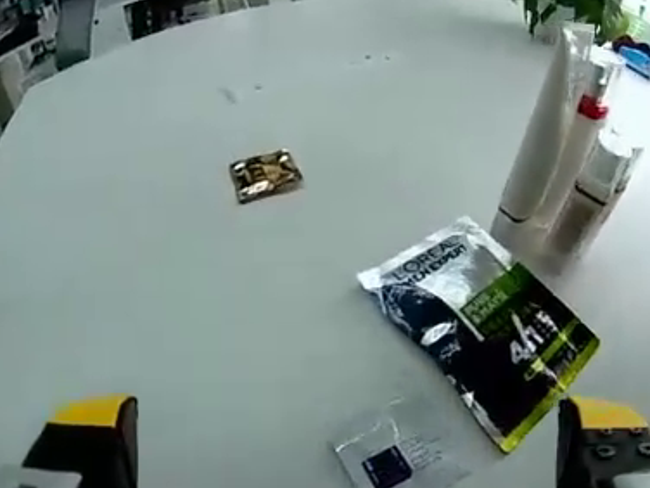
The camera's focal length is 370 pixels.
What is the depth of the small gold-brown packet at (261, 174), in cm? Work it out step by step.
Actual span ≈ 6.3 cm
Endpoints: (234, 184), (295, 164)
Span in the image = √((295 - 234)² + (184 - 164)²) = 64 px
Depth = focal length × actual span / span in the image = 370 × 6.3 / 64 = 36.4 cm
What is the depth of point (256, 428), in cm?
19.2
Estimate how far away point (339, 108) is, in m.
0.437
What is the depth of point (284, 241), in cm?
29.0
